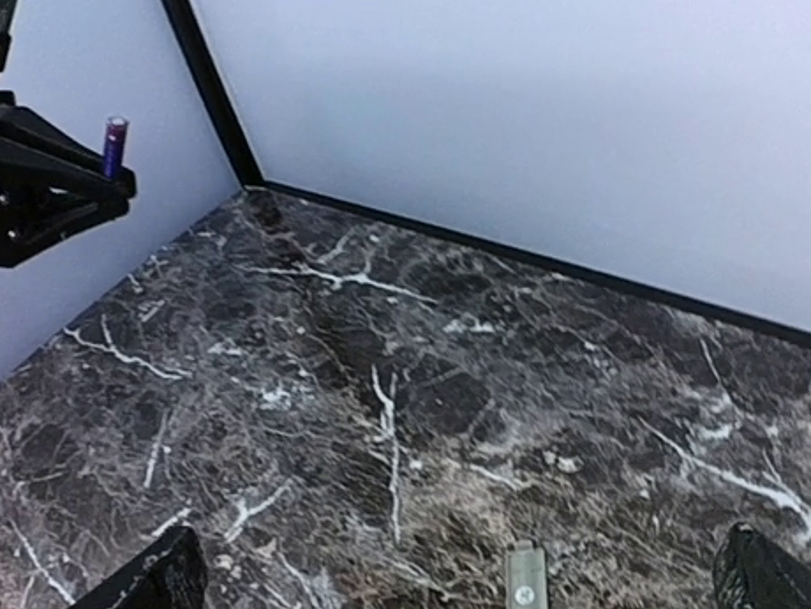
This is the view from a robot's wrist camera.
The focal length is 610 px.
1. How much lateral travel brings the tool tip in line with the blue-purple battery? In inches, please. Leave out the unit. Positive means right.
-6.1
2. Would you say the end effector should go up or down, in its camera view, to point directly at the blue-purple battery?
up
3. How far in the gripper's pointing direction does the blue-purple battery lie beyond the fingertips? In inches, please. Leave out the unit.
7.0
